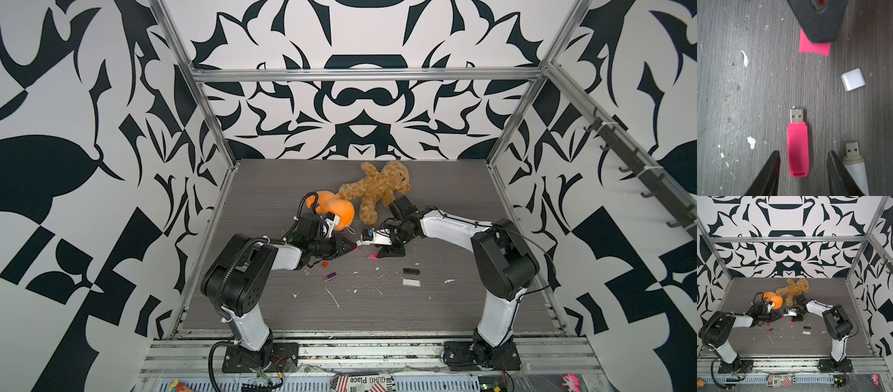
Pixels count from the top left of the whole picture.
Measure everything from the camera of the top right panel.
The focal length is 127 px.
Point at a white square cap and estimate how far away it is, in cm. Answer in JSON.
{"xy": [853, 79], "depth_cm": 12.0}
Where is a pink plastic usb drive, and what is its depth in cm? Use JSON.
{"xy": [798, 146], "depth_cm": 11.0}
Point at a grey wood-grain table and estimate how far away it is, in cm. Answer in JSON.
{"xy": [710, 87], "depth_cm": 12.3}
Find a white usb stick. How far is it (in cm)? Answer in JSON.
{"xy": [853, 158], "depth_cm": 11.5}
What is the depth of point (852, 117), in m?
0.124
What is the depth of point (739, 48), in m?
0.127
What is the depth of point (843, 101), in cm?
12.5
